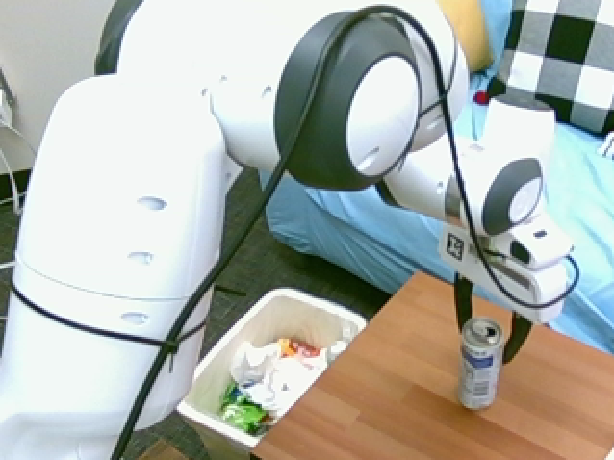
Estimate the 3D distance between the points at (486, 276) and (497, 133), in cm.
22.0
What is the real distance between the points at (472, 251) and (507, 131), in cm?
20.8
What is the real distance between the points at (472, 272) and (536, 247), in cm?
13.4
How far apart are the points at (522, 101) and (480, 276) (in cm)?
24.4
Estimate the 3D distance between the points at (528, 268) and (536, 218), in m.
0.061
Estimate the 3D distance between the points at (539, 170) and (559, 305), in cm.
18.2
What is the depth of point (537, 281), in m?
0.904
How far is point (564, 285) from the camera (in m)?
0.924
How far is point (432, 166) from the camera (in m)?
0.818
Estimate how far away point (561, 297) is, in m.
0.929
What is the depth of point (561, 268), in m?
0.915
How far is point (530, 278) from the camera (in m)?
0.926
